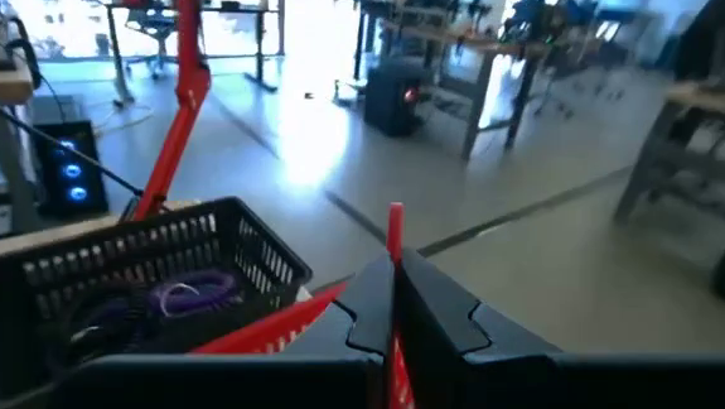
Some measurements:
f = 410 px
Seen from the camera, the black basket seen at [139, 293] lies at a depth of 25.6 cm.
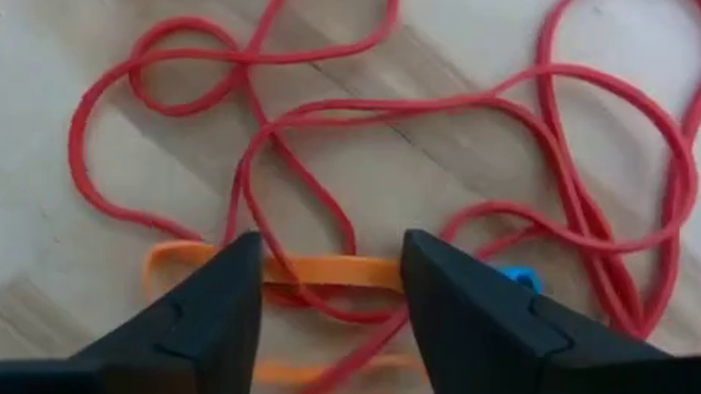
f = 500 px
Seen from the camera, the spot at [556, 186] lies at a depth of 11.7 cm.
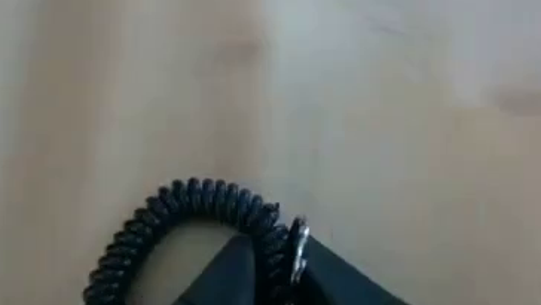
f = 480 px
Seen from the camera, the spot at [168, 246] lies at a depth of 10.4 cm.
